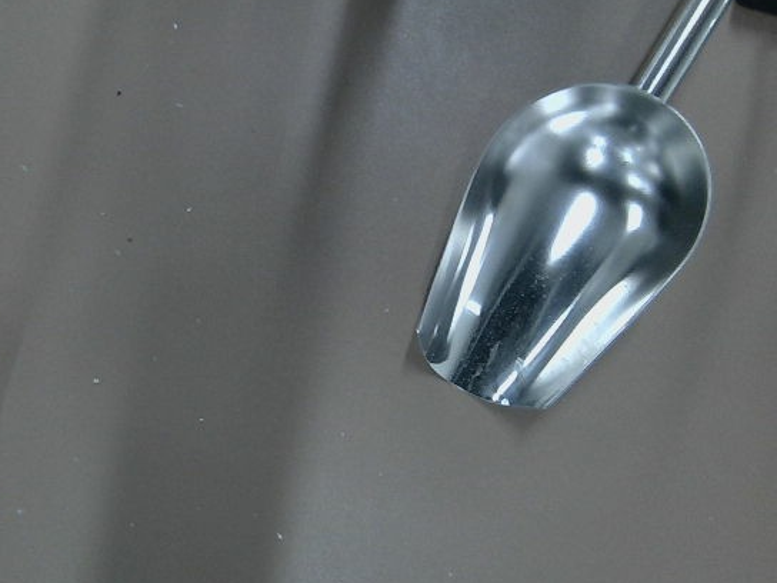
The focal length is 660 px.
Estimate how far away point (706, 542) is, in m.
0.316
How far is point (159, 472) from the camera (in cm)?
32.6
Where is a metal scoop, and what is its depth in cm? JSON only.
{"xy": [572, 267], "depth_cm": 29.6}
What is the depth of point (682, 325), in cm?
31.8
